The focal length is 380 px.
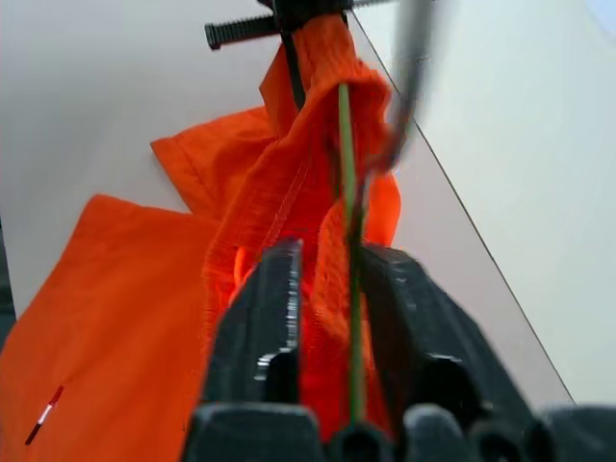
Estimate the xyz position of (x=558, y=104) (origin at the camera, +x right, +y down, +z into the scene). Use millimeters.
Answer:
(318, -157, 468)

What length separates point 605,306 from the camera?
37.3 cm

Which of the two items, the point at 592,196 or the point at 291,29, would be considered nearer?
the point at 291,29

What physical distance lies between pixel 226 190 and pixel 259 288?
0.24 metres

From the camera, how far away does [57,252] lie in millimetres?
277

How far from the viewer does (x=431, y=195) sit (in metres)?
0.38

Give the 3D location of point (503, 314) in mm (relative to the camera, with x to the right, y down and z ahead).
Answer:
(184, 77, 345)

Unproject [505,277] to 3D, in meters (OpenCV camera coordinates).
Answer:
(0.193, 0.045, 0.359)

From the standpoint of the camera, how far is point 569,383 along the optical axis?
333mm

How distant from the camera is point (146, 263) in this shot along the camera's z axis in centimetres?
28.0

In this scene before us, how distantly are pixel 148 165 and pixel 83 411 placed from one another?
0.19 m

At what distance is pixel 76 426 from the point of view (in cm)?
24.3

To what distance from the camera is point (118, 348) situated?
10.19 inches

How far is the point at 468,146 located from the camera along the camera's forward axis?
406 mm

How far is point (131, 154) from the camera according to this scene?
31.3 centimetres

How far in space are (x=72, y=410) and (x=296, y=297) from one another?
0.841ft

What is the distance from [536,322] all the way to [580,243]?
11.3 cm

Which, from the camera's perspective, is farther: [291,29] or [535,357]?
[535,357]

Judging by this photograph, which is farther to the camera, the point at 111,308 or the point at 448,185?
the point at 448,185

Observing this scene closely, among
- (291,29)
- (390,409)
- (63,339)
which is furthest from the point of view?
(63,339)

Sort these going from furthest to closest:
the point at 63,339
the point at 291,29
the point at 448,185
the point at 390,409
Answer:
1. the point at 448,185
2. the point at 63,339
3. the point at 291,29
4. the point at 390,409

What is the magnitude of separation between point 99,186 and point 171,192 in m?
0.06

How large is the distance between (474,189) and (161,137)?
1.005 ft
